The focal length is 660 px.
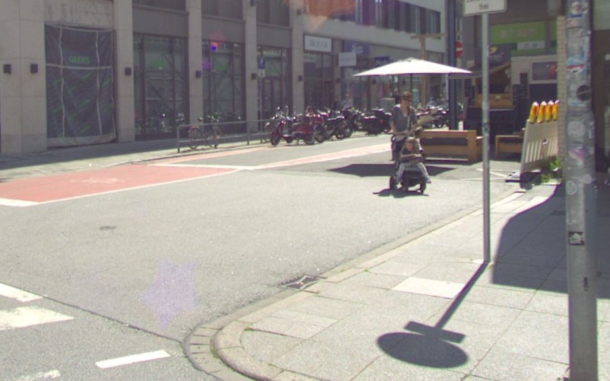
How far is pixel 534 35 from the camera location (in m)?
22.9

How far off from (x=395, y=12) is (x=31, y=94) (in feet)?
104

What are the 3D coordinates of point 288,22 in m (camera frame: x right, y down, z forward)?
(-0.81, -8.20, 33.05)

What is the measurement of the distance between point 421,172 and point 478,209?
2.11m

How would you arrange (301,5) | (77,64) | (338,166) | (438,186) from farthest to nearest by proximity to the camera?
(301,5), (77,64), (338,166), (438,186)

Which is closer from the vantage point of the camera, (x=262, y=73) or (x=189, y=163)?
(x=189, y=163)

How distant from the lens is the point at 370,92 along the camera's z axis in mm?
42932

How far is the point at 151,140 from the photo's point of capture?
24.1 meters

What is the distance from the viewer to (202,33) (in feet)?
88.3

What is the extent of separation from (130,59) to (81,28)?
2310mm

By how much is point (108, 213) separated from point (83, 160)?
9.48m

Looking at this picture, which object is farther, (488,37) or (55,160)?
(488,37)

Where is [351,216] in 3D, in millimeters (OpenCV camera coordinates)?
(581, 336, 9254)

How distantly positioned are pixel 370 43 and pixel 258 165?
28.1m

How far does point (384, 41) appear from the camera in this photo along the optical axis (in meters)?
44.4

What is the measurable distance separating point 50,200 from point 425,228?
20.2 ft

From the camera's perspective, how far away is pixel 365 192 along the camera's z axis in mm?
11766

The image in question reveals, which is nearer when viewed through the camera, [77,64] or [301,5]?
[77,64]

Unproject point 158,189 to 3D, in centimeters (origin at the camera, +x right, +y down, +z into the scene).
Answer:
(-272, 0, 1218)

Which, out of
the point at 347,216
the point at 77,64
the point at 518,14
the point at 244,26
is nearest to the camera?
the point at 347,216

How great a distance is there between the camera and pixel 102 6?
22.2 meters

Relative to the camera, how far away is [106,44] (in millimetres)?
22321

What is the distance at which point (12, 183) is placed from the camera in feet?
44.6
